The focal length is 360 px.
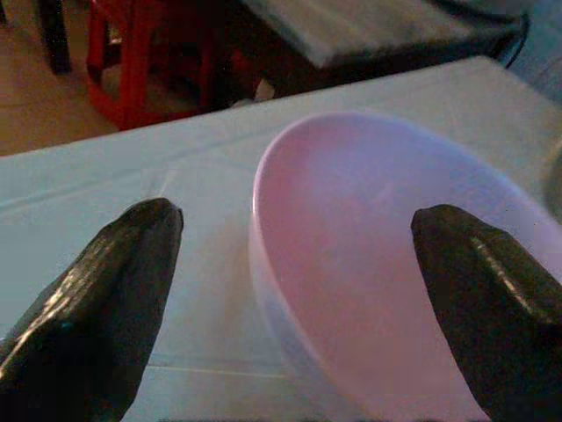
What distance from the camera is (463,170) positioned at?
184 millimetres

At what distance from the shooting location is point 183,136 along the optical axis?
0.200 m

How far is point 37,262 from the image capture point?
132 mm

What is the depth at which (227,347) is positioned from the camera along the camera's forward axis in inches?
5.28

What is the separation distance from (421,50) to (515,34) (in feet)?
0.890

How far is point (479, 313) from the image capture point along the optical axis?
0.229 feet

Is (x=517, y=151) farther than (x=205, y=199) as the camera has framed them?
Yes

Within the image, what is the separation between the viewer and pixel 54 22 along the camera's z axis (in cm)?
111.1

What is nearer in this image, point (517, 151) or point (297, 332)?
point (297, 332)

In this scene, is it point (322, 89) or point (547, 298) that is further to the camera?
point (322, 89)

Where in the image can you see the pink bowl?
(378, 264)

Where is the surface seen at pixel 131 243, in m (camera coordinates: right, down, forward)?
(-0.030, 0.008, 0.070)

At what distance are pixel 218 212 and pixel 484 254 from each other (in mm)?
125

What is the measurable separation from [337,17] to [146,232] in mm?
384

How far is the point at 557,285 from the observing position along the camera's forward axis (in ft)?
0.210

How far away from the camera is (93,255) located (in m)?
0.066

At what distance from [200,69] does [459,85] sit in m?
0.754

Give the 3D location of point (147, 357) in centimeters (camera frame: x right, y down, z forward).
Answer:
(-2.9, 3.3, 7.6)
